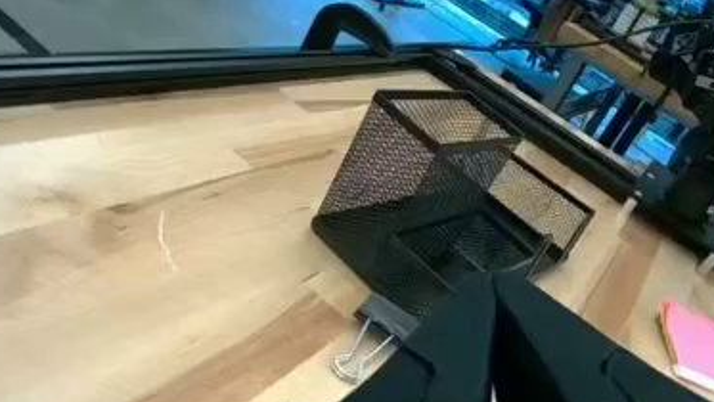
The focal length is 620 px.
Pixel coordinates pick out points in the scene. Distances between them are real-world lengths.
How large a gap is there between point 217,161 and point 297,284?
4.50 inches

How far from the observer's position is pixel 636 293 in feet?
1.691

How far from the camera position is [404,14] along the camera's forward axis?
4.367 m

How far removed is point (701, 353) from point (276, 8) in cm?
340.1

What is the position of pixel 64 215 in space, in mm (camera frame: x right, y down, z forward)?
(-142, 7, 324)

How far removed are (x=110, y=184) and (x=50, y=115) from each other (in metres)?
0.068

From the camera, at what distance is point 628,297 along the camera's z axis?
0.507 m

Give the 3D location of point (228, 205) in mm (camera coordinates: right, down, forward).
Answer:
(-75, 3, 384)

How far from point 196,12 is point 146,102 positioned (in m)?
2.768

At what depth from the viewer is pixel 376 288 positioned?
1.230 feet

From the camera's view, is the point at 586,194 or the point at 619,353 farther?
the point at 586,194

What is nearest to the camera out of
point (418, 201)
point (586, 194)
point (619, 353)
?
point (619, 353)

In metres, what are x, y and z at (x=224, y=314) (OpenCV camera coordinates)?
(-0.063, 0.055, 0.311)

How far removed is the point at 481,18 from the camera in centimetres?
420.6

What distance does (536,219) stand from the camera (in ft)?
1.746

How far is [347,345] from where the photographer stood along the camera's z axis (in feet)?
1.070

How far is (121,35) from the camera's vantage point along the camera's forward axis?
2502 millimetres

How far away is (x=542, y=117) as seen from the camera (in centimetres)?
79.0

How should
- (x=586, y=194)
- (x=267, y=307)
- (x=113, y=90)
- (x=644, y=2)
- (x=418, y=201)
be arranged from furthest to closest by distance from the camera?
(x=644, y=2)
(x=586, y=194)
(x=113, y=90)
(x=418, y=201)
(x=267, y=307)

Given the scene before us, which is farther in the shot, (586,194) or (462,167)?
(586,194)

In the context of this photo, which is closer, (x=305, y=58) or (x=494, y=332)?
(x=494, y=332)

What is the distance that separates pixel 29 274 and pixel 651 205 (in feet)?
2.024

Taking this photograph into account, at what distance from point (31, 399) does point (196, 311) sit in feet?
0.262
